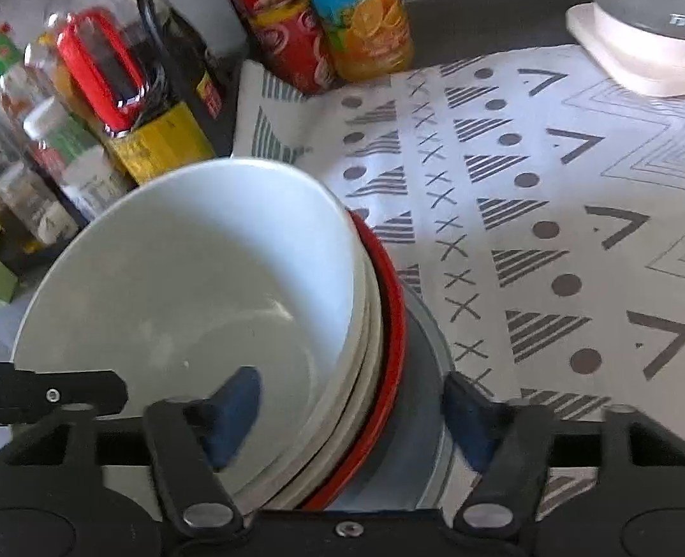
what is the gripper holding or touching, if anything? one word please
bowls

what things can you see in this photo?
there's a stack of bowls, a patterned cloth, some bottles and containers, a red-handled item, and part of a pale object with a dark top in the corner.

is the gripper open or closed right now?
the gripper is open, with its two fingers spread apart.

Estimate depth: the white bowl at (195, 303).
Roughly 20.4 cm from the viewpoint.

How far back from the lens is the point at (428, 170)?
Approximately 35.0 cm.

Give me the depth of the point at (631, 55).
Somewhere near 32.5 cm.

